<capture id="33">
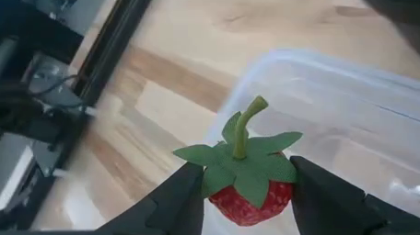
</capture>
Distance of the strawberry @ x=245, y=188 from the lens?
93 mm
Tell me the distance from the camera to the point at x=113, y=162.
393 mm
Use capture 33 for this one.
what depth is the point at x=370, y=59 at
222 mm
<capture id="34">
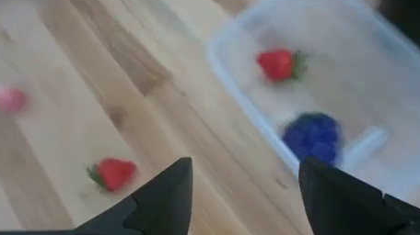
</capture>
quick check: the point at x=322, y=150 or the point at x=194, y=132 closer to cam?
the point at x=322, y=150
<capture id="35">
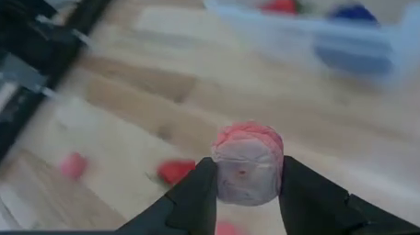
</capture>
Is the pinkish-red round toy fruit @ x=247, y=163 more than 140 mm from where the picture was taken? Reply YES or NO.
NO
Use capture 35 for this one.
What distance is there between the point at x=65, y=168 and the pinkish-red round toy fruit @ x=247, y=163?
322 mm
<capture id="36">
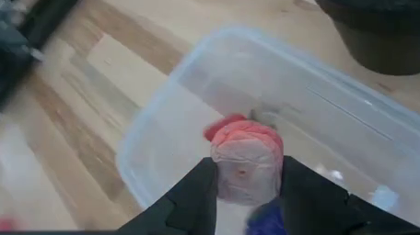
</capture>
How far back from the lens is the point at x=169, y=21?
348 mm
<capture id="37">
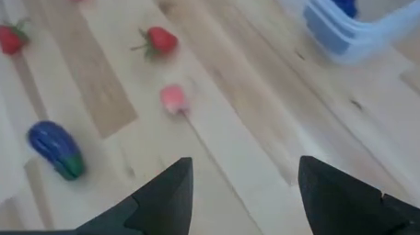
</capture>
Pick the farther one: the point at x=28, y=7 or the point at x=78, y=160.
the point at x=28, y=7
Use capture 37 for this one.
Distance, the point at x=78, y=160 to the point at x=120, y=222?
261 mm
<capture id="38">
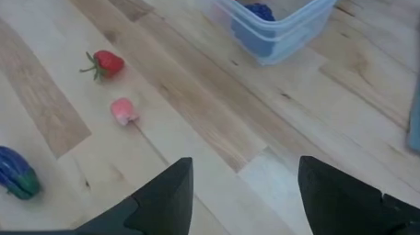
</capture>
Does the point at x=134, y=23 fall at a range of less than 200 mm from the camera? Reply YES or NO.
NO
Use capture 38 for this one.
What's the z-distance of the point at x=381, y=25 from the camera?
369 mm
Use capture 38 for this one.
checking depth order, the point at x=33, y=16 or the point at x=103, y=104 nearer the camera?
the point at x=103, y=104
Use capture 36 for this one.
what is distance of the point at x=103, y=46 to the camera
387 mm
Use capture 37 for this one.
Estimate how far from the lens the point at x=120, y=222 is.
62 mm
